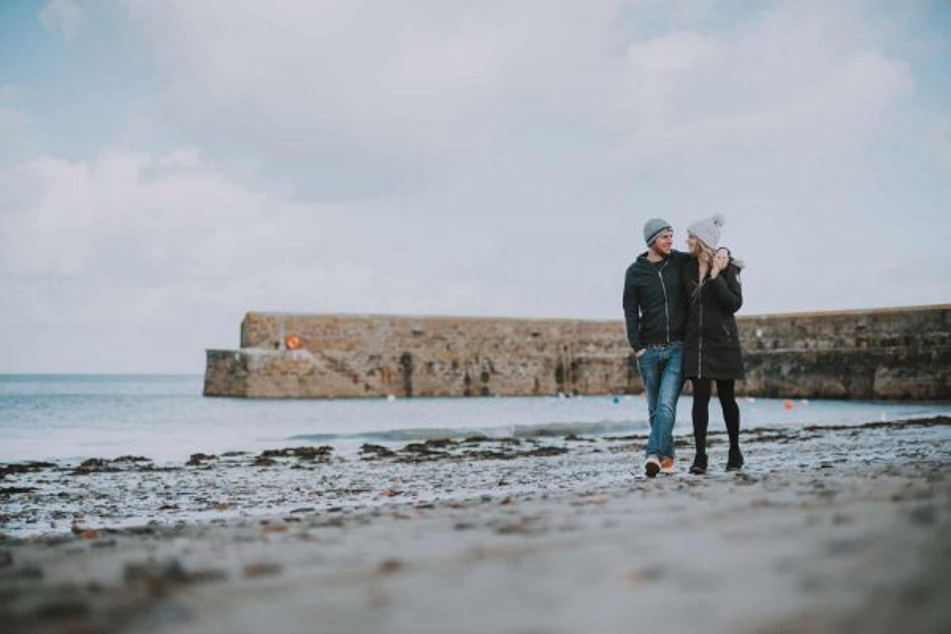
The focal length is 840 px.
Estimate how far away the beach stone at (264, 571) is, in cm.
255.1
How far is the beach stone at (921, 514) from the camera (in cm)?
271.1
